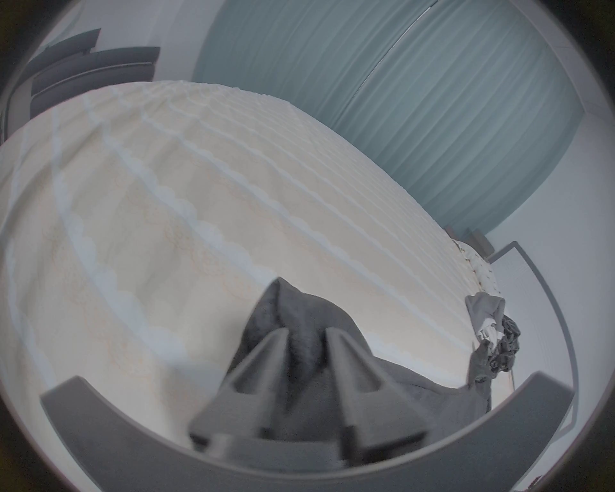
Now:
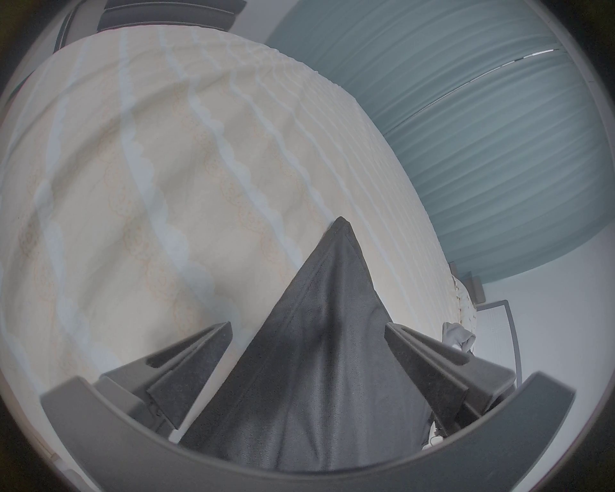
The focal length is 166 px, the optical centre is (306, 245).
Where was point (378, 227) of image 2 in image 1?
[339, 232]
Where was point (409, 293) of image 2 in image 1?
[412, 299]
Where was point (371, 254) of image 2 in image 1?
[333, 281]
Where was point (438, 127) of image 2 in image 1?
[384, 98]
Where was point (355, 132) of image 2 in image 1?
[289, 129]
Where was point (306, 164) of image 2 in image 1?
[191, 194]
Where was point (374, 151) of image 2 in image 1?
[319, 143]
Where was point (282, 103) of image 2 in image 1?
[169, 131]
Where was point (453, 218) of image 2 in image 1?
[432, 182]
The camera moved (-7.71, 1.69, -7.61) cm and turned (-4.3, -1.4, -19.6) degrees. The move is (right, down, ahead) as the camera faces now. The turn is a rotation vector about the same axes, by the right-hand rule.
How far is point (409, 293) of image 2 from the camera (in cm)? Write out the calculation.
Same point in image 1: (412, 299)
Lens distortion: too large to triangulate
Depth ~ 29.7 cm
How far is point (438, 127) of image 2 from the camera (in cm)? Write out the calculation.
Same point in image 1: (384, 98)
Lens distortion: too large to triangulate
Depth ~ 85.3 cm
